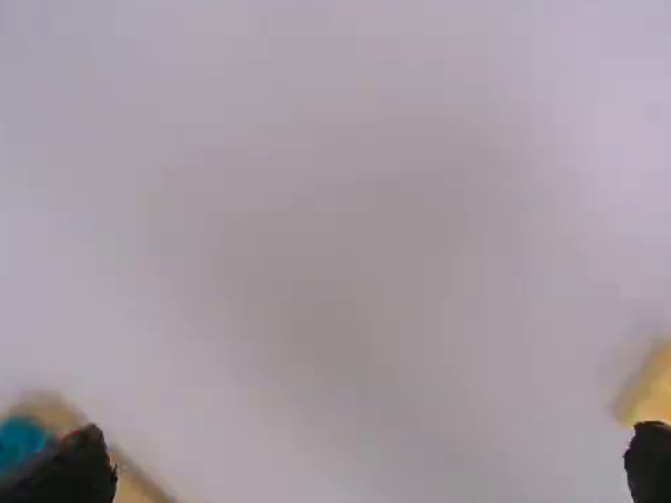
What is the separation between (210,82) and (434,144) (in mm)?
114

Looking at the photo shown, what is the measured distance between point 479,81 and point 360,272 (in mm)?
104

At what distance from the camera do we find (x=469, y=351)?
25.8 cm

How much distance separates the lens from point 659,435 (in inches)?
3.23

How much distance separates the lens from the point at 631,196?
0.220 m

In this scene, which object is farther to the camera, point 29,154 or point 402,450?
point 29,154

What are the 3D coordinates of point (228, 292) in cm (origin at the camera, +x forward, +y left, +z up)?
(29.1, 5.7, -2.2)

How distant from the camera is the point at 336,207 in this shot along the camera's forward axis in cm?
26.1

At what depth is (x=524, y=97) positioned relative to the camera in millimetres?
224

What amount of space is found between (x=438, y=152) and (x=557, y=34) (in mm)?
68

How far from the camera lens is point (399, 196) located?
250 millimetres

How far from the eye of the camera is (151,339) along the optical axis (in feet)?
1.032

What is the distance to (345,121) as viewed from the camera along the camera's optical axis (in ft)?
0.821

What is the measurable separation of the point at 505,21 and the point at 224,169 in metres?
0.148

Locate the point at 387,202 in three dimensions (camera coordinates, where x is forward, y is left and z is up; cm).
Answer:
(25.3, -2.5, 2.3)

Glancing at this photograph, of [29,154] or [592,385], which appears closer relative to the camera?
[592,385]

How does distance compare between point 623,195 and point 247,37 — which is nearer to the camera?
point 623,195

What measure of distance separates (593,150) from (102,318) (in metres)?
0.279

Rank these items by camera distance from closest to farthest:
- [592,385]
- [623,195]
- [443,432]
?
[623,195]
[592,385]
[443,432]

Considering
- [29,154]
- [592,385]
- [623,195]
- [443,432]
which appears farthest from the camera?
[29,154]

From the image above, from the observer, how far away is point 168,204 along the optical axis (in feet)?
0.950

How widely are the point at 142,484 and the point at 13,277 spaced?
0.150m

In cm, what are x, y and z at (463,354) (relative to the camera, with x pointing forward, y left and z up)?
(25.9, -6.3, -5.1)
